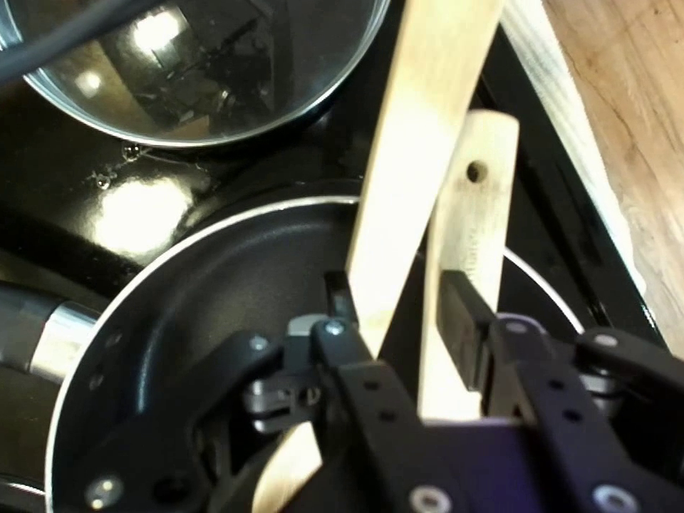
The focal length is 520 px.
Please tell me the depth of the point at (21, 117) as seen from the camera.
Approximately 0.266 meters.
Which is nearer in depth, the point at (154, 375) or the longer wooden spoon at (408, 178)?
The longer wooden spoon at (408, 178).
If I'm looking through this camera, how far away is the open black pot at (187, 299)?
Approximately 0.255 meters.
Check whether the distance from the camera to the point at (557, 390) is below 0.25 meters.
Yes.
Report the point-to-point distance between the shorter wooden spoon at (474, 213) and the point at (83, 368).
Approximately 0.139 meters.
